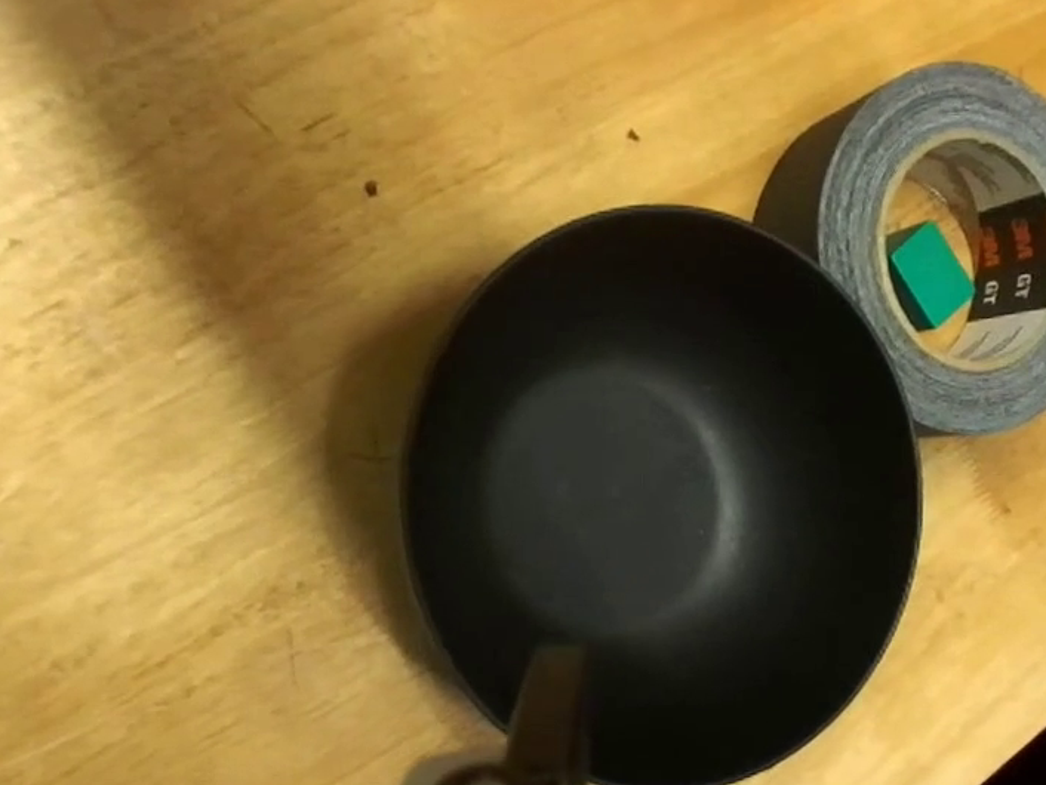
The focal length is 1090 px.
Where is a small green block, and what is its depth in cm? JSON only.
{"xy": [932, 283], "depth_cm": 38.9}
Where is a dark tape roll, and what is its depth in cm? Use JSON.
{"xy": [951, 131], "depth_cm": 37.1}
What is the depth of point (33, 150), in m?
0.302
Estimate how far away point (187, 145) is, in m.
0.318
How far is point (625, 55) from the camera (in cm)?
37.2
